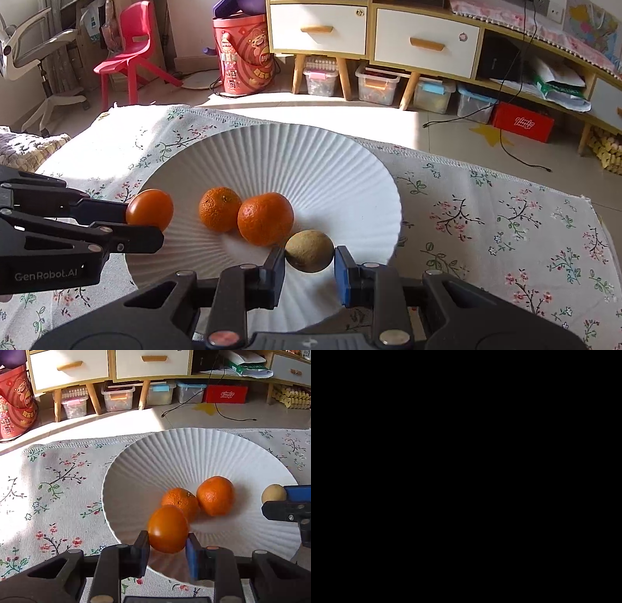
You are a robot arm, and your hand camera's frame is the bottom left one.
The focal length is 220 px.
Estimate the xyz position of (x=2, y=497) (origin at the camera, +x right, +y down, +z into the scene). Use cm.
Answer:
(-19.9, 2.4, 23.1)

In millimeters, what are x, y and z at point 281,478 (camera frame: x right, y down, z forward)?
(146, 1, 224)

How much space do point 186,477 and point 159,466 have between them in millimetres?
34

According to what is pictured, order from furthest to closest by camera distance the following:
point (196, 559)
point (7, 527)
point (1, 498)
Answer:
point (1, 498)
point (7, 527)
point (196, 559)

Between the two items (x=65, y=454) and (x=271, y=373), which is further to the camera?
(x=271, y=373)

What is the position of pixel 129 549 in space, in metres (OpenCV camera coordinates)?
(-0.014, 0.037, 0.106)

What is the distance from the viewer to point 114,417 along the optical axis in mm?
1065

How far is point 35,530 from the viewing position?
8.14 inches

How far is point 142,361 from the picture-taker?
0.921 m

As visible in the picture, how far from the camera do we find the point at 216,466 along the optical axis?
0.264m

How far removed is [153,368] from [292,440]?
78.5 cm

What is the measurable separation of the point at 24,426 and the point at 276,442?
110.3 centimetres

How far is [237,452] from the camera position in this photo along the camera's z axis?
26.5 centimetres

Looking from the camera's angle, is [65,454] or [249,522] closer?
[249,522]

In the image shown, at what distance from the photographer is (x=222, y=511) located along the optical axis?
0.207 metres

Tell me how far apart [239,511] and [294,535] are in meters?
0.070

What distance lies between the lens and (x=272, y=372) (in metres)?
1.059

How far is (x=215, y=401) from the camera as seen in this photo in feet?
3.985

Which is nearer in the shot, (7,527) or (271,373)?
(7,527)

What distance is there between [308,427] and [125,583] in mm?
1486

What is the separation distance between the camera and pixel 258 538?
0.185 m

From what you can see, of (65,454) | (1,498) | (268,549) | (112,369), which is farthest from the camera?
(112,369)

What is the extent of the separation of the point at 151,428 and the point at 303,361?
114.4cm
